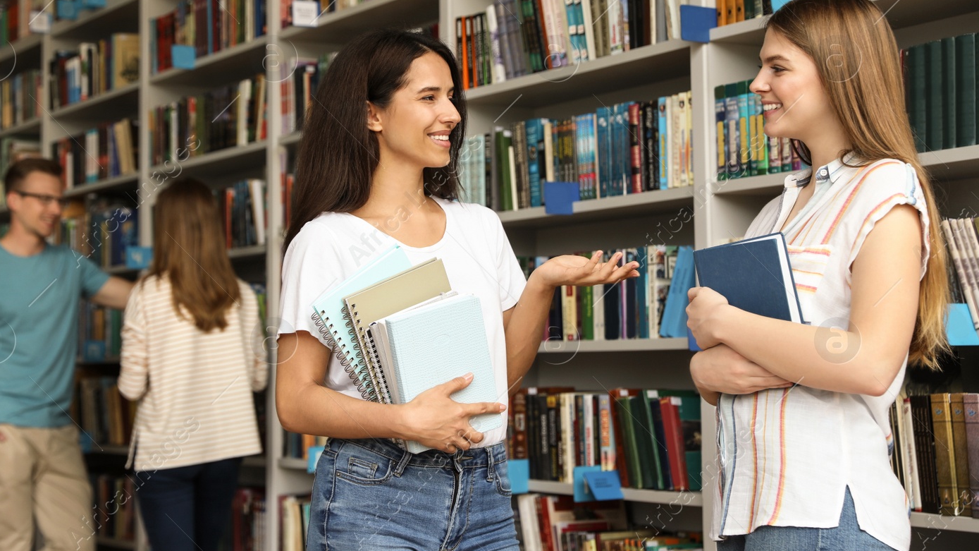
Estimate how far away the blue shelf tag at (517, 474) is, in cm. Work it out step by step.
Endpoints: (517, 459), (519, 494)
True size ≈ 9.1 cm
Apparent size = √((519 − 517)² + (494 − 459)²) = 35 px
Focal length ≈ 1090 px
Depth = focal length × true size / apparent size = 1090 × 9.1 / 35 = 283.4 cm
